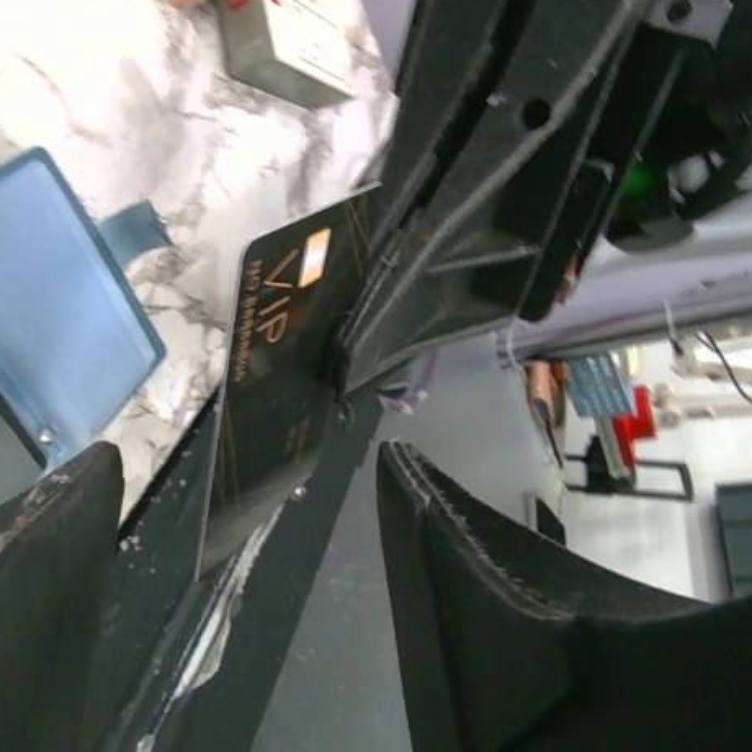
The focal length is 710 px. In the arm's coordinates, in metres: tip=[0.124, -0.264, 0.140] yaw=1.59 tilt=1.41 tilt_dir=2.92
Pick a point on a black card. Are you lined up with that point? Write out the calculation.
Black card: at (301, 265)
Spot straight below the gripper: (239, 460)
Gap right in the image ≈ -0.011 m, ignoring height (the point only appears right of the landing spot because of the viewpoint)
Gap up in the image ≈ 0.034 m
Image right, in the arm's axes = (cos(yaw), sin(yaw)) = (cos(1.59), sin(1.59)) = (-0.019, 1.000)
Image up, in the arm's axes = (-sin(yaw), cos(yaw)) = (-1.000, -0.019)
Move = gap right × image right + gap up × image up = -0.011 × (-0.019, 1.000) + 0.034 × (-1.000, -0.019) = (-0.034, -0.012) m
Goal = tip + move = (0.124, -0.264) + (-0.034, -0.012) = (0.090, -0.276) m
Distance to move = √((-0.034)² + (-0.012)²) = 0.036 m
Lined up (within 0.02 m)? 0.036 ≥ 0.02, so no
